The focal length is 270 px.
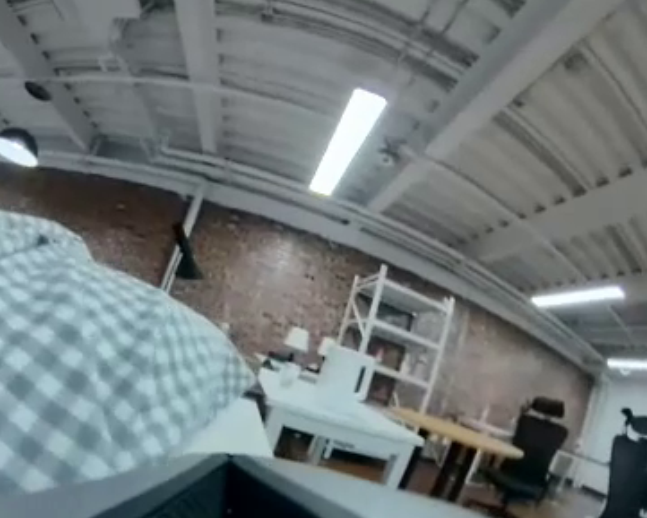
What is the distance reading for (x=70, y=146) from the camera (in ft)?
9.193

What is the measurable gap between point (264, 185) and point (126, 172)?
6.090 ft

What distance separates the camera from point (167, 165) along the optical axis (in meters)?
3.040

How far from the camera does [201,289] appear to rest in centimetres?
286.1

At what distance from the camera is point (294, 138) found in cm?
285.4

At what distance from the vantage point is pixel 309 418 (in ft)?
2.498

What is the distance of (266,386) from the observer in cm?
93.4

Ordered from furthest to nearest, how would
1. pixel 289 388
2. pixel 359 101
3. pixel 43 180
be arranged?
1. pixel 43 180
2. pixel 359 101
3. pixel 289 388

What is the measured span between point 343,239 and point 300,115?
1.528 metres

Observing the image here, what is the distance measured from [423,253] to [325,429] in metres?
3.297

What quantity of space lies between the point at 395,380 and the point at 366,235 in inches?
71.65

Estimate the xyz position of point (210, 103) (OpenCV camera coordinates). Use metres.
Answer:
(-0.901, -1.450, 2.228)

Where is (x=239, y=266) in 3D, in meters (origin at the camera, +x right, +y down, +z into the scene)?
(-0.961, 0.062, 3.069)

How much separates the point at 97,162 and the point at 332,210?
10.057 ft

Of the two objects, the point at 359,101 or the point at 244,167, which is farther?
the point at 244,167

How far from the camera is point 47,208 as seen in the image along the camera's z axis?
2.494 meters

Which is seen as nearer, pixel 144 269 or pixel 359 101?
pixel 359 101

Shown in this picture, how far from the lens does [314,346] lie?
3088mm

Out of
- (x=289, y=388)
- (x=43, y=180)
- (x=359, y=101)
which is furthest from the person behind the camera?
(x=43, y=180)

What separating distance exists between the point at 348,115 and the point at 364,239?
200.8 centimetres

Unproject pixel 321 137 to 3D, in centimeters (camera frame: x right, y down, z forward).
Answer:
(2.4, -120.7, 275.8)

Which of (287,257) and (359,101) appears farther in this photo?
(287,257)

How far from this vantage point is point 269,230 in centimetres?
330.3
